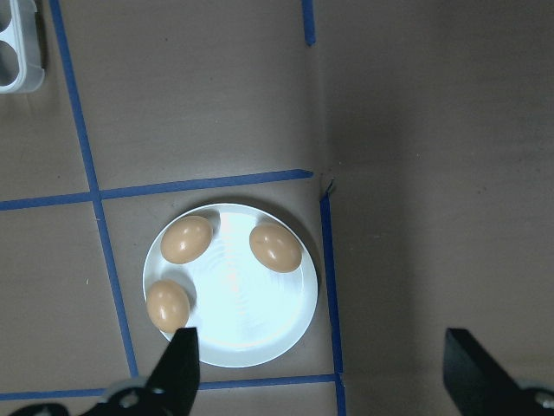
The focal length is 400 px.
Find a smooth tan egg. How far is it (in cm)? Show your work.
Pixel: (168, 307)
Endpoints: (168, 280), (168, 332)
Size in pixels = 332 − 280 = 52 px
Physical size ≈ 5.3 cm
Distance from the camera = focal length × physical size ÷ size in pixels = 400 × 5.3 ÷ 52 = 40.8 cm
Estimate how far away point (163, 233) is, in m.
0.408
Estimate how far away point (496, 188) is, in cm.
39.1
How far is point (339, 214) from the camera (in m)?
0.407
